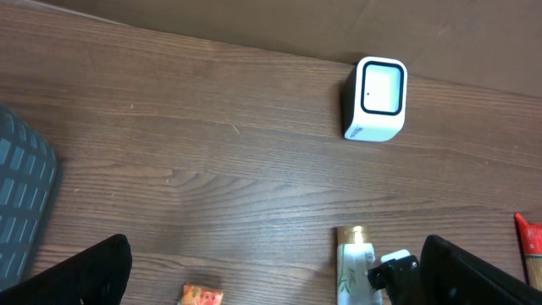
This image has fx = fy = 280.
In the real scene, the surface at <163, 183> and the surface at <325, 142> are separated by 0.275m, point to point.
The actual distance between the surface at <395, 23> and the surface at <85, 152> is close to 0.533m.
From the lens, the surface at <163, 183> is about 0.419m away.
Judging by eye, the surface at <325, 142> is 0.486m from the camera.
The distance from the surface at <39, 90> to the surface at <108, 227> is 0.253m.
The camera's distance to the surface at <39, 90> comes out to 0.434m.
